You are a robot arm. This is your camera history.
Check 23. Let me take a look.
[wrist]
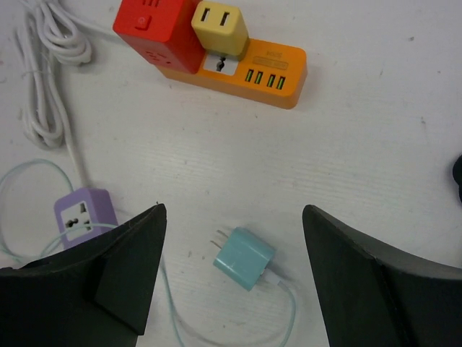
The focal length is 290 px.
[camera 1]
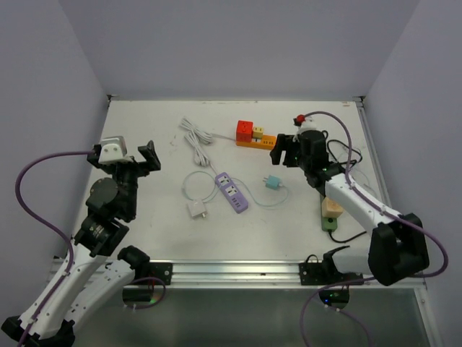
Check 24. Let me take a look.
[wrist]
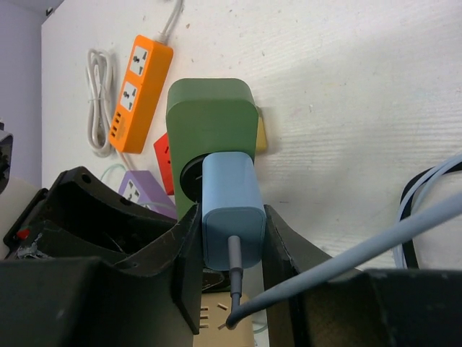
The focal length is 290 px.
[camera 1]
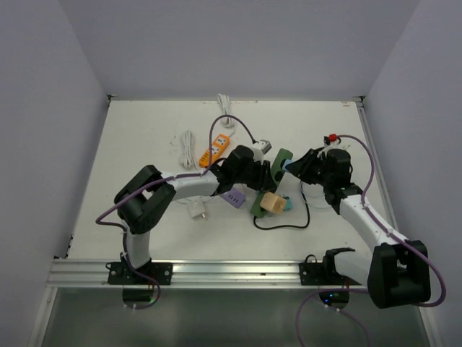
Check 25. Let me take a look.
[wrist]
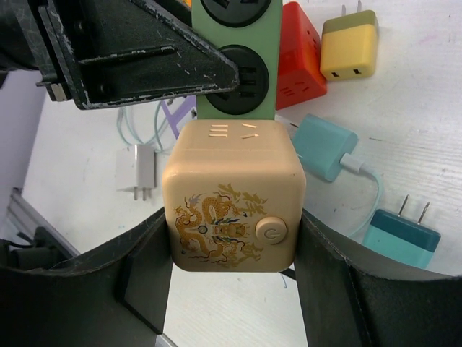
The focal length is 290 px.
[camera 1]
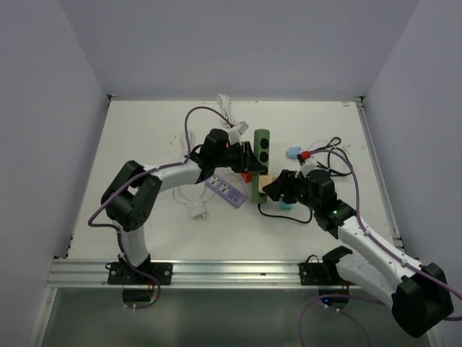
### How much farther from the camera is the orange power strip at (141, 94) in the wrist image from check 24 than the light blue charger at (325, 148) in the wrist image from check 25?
15 centimetres

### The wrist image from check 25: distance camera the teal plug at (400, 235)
19 centimetres

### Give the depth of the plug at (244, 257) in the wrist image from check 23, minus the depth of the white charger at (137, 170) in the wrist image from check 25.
-10 centimetres

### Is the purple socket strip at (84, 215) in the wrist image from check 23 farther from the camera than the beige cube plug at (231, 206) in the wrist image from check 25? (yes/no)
Yes

